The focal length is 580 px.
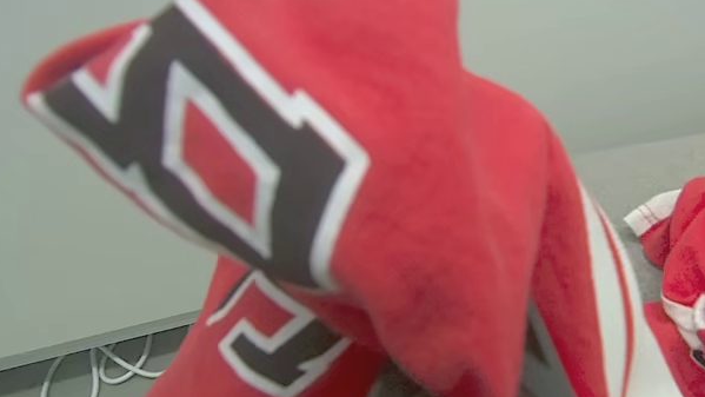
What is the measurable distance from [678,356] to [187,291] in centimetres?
65.6

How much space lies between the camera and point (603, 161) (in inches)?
17.79

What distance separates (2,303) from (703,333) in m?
0.78

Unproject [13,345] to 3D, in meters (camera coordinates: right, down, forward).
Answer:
(-0.417, 0.186, 0.792)

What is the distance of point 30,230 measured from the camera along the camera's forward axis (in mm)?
716

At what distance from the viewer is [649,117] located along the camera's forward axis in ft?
2.45

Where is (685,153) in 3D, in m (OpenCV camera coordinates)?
(0.271, -0.039, 0.435)

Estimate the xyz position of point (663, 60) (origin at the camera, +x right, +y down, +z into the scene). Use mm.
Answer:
(402, -184, 704)

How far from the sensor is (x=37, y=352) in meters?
0.80

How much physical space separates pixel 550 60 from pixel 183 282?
21.21 inches

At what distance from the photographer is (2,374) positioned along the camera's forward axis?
896mm

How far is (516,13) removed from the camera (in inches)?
25.71

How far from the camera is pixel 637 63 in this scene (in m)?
0.70

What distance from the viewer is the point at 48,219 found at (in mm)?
713

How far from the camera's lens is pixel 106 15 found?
0.61 metres
